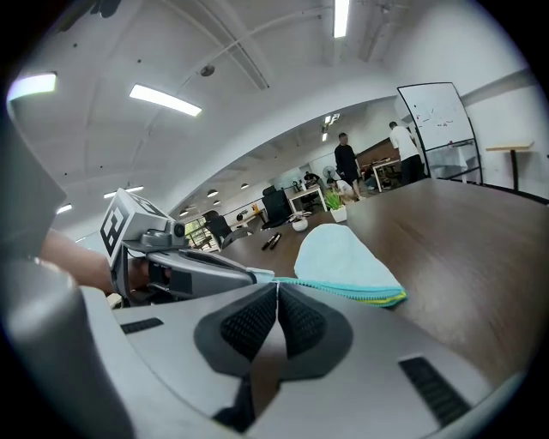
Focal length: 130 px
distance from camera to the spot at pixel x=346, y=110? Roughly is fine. Approx. 211 cm
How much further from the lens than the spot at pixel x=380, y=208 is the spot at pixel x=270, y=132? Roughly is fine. Approx. 214 cm
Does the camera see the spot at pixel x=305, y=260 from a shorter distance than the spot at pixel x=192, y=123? Yes
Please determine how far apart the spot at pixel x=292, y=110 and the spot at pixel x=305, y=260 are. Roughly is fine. Approx. 315 cm
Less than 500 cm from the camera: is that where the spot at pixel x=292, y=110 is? Yes
